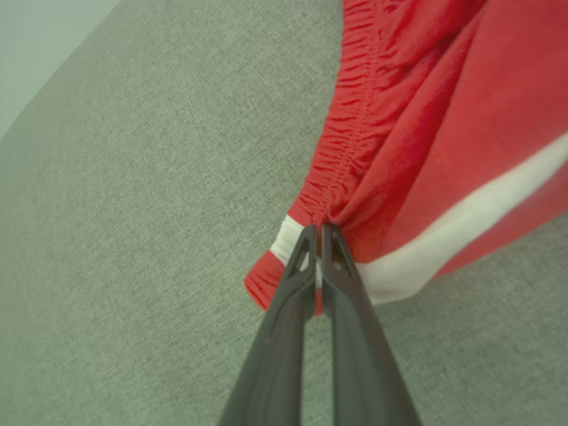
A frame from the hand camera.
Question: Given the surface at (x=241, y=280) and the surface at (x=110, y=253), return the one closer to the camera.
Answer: The surface at (x=241, y=280) is the nearer one.

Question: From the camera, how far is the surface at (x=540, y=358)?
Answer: It's 7.9 centimetres away.

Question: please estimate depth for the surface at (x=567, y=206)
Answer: 8.2 centimetres or so.

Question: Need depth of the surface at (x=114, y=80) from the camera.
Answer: Looks like 21.2 centimetres.

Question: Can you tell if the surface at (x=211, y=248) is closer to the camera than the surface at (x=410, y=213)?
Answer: No.

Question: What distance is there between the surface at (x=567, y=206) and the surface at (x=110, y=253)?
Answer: Around 20.8 centimetres, point to point.

